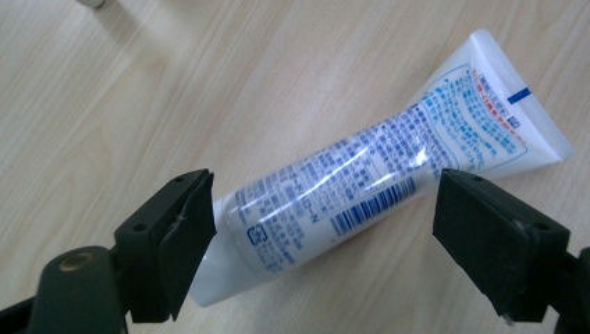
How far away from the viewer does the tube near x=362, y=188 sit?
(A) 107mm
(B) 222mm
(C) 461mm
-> (A) 107mm
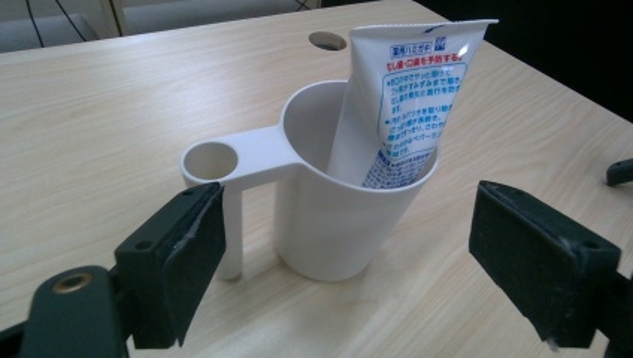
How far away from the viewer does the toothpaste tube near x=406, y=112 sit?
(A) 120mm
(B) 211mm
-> (A) 120mm
